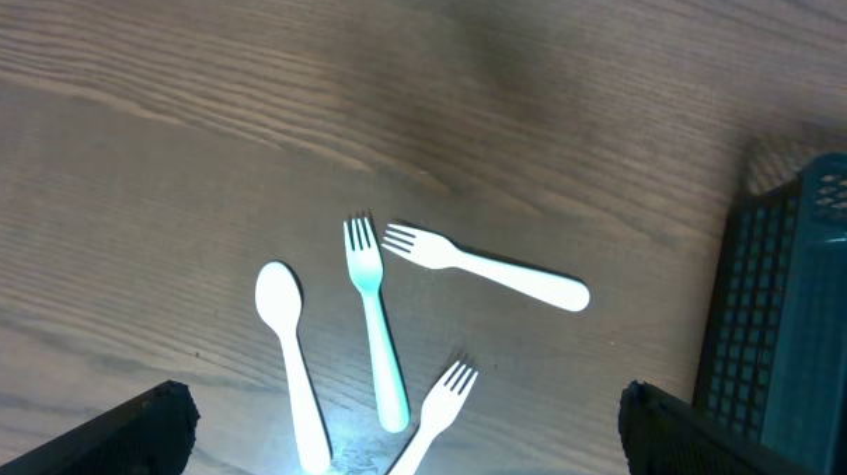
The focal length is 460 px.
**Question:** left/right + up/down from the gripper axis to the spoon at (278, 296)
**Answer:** Aligning the claw with the spoon at (278, 296) in the gripper frame takes 9.4 centimeters left and 11.5 centimeters down.

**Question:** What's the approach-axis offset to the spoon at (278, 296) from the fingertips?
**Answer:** Roughly 22.5 centimeters.

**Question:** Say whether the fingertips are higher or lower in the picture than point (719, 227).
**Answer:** In the picture, the fingertips appear lower than point (719, 227).

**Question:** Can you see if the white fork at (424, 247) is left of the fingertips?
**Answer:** no

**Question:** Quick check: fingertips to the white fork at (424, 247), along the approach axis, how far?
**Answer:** The white fork at (424, 247) is 24.4 centimeters ahead.

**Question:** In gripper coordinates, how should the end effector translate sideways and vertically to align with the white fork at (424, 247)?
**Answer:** It's 1.7 centimeters right and 8.2 centimeters down.

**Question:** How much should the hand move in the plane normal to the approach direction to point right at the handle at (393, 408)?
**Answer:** Move the gripper 0.6 centimeters left and 18.2 centimeters down.

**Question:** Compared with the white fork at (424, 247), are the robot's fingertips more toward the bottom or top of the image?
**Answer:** The robot's fingertips are closer to the bottom edge than the white fork at (424, 247).

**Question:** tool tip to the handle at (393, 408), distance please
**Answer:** 25.5 centimeters.

